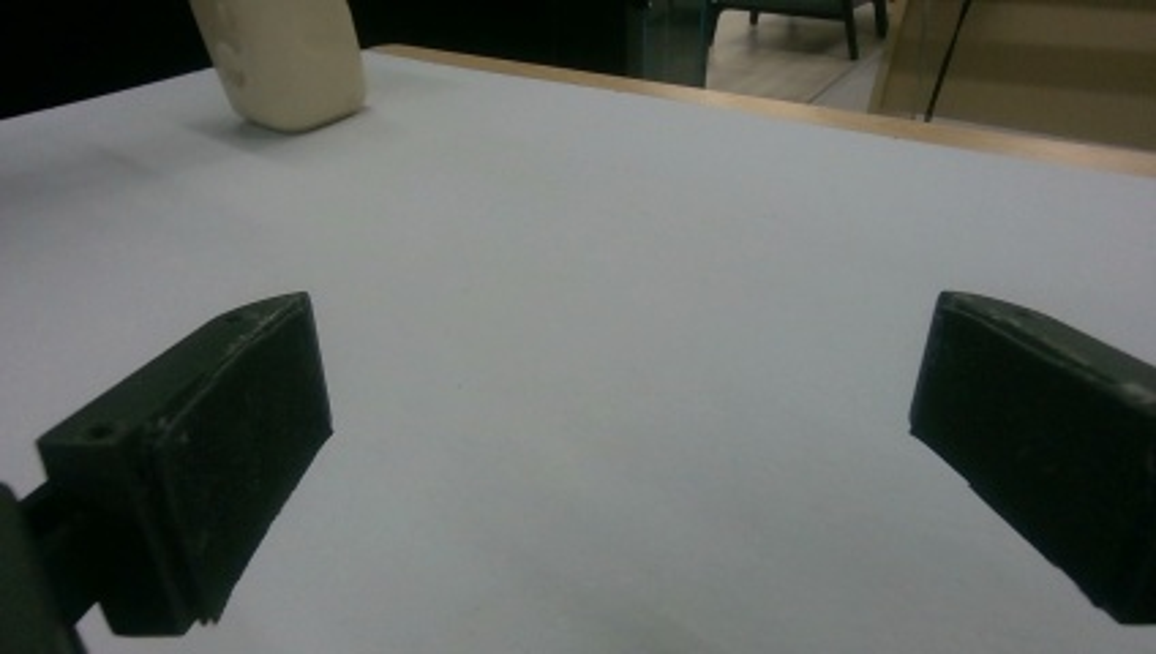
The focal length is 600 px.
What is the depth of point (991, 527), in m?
0.153
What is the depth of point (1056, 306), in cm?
22.2
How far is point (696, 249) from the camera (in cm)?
27.1
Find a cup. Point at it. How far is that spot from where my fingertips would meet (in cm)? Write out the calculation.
Where the fingertips would meet: pixel (623, 361), depth ≈ 11.2 cm
Cup: pixel (282, 64), depth ≈ 38.5 cm
Forward = object depth - fingertip depth = 38.5 - 11.2 = 27.3 cm
Right of the fingertips ≈ -20.2 cm
Down from the fingertips ≈ -17.8 cm
Total distance = √(forward² + right² + down²) = √(27.3² + (-20.2)² + (-17.8)²) = 38.3 cm
